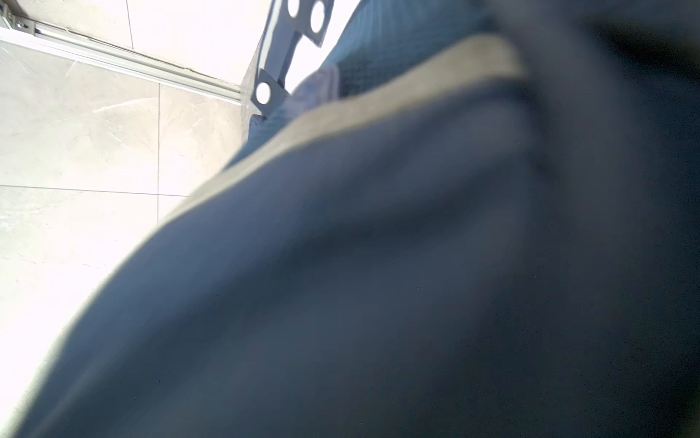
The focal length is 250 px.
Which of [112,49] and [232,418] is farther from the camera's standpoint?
[112,49]

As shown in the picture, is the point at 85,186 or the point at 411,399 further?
the point at 85,186

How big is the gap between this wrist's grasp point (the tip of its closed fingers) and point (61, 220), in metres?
0.67

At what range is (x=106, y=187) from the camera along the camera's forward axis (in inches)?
20.87

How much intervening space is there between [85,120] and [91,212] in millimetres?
186

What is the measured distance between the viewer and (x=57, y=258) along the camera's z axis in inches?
18.75

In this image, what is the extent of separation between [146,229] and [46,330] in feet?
0.75

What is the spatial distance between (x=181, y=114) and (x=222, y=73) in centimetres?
14.8

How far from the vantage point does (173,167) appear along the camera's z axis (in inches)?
23.88

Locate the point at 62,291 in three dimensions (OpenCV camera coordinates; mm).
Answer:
(-532, 132, 475)

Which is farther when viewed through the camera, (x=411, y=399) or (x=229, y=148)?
(x=229, y=148)

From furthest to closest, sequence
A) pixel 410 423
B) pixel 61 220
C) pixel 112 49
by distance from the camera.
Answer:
1. pixel 112 49
2. pixel 61 220
3. pixel 410 423

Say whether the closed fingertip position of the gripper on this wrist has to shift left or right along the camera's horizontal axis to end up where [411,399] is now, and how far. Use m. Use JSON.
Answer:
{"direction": "right", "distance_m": 0.017}

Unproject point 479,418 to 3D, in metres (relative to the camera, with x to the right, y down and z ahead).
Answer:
(0.034, 0.044, 0.057)

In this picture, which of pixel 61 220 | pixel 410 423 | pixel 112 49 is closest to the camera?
pixel 410 423

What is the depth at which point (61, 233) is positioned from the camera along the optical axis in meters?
0.48

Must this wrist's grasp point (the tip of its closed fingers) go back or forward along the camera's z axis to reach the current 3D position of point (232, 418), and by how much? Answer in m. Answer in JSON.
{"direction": "back", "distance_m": 0.043}

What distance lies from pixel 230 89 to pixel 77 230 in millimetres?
468

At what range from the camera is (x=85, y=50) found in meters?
0.52

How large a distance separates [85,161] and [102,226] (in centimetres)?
13.3

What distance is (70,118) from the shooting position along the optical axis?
509mm

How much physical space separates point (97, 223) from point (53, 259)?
3.54 inches

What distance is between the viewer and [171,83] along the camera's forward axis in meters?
0.62

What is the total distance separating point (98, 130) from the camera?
532 millimetres

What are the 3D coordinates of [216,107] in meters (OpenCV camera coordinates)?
(-0.334, -0.290, 0.685)

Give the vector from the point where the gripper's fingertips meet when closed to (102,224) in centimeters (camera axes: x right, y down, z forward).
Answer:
(-49.6, -3.9, 42.5)

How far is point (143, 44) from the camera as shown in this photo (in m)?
0.55
